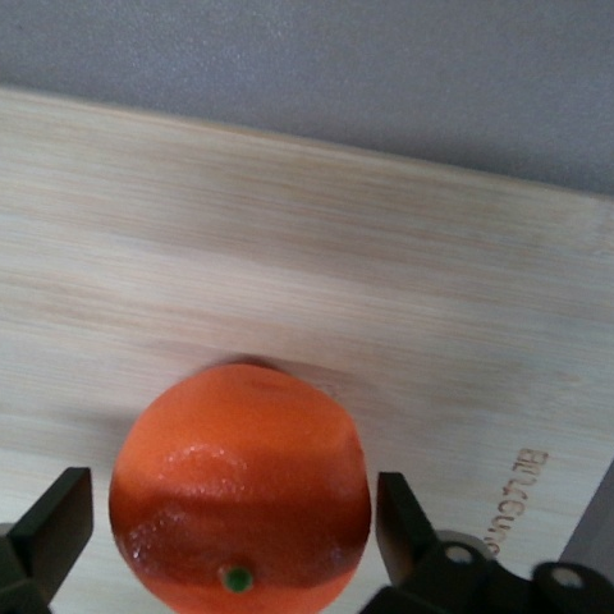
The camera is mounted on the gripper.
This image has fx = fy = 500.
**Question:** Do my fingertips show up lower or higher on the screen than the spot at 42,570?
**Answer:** higher

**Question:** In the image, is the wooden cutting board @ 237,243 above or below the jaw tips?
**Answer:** above

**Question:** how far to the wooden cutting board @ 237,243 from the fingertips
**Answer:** 3.3 inches

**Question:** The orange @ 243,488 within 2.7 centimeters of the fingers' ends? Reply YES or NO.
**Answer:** NO

